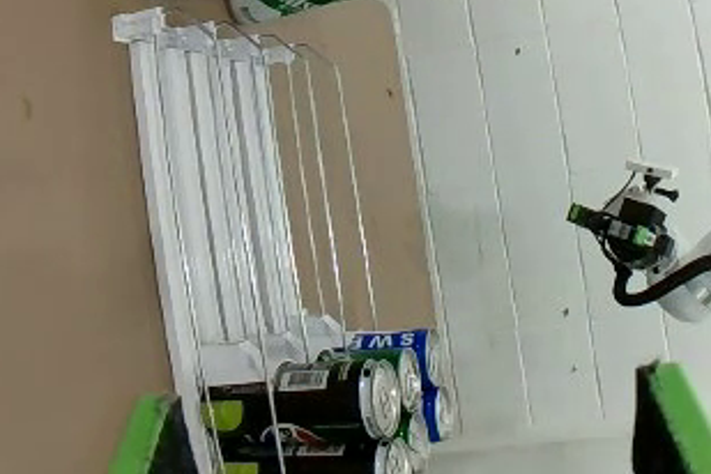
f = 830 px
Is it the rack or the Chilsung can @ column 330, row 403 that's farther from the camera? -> The rack.
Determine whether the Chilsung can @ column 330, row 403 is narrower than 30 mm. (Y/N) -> N.
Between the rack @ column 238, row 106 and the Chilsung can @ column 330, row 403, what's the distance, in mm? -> About 284 mm.
